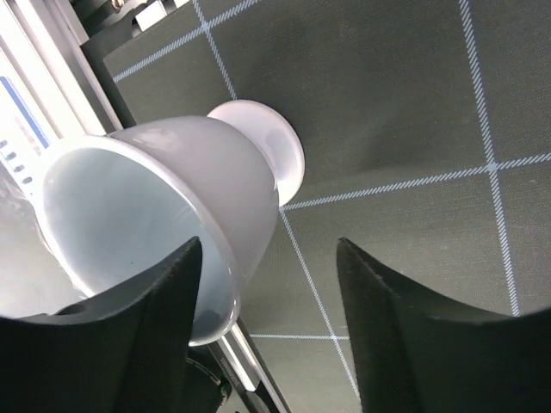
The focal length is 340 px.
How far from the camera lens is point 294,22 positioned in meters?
0.153

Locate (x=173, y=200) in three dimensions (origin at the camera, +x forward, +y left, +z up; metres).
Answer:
(0.164, 0.050, 0.004)

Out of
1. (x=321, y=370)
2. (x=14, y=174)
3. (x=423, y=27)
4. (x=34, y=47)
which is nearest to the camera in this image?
(x=423, y=27)

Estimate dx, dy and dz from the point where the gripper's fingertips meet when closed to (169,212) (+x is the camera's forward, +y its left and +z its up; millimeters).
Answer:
(14, 49, 16)

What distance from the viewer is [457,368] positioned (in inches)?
2.26

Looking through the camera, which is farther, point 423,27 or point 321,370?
point 321,370

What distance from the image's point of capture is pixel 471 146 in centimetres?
14.8

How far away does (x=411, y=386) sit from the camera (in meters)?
0.073

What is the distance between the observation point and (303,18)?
15.0 centimetres

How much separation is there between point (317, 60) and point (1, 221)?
0.347 meters

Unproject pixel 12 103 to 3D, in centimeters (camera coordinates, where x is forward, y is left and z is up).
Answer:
(24.5, 19.4, 7.7)

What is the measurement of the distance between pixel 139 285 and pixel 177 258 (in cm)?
2.6

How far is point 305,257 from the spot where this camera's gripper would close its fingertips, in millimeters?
67

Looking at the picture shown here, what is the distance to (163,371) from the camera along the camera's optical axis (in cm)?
9.8

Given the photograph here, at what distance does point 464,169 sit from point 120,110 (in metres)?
0.209

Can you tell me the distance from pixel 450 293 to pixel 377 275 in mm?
108

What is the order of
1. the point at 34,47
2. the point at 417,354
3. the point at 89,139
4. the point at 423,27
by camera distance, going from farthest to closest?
the point at 34,47
the point at 423,27
the point at 89,139
the point at 417,354

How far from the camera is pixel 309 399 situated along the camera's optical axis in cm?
27.8

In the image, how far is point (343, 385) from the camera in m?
0.254

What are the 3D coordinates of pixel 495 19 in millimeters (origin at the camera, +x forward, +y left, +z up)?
(126, -82, 71)

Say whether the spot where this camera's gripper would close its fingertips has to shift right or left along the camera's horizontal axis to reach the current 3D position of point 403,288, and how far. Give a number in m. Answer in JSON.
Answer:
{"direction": "right", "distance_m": 0.038}

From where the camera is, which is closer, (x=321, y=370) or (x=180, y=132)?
(x=180, y=132)

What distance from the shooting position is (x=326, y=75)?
0.158 m

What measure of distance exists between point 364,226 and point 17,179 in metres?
0.290

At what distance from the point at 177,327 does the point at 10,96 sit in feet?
0.786

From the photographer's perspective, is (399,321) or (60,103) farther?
(60,103)

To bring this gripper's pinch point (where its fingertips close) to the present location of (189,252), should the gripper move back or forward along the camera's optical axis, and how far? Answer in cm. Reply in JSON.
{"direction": "back", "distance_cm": 1.9}
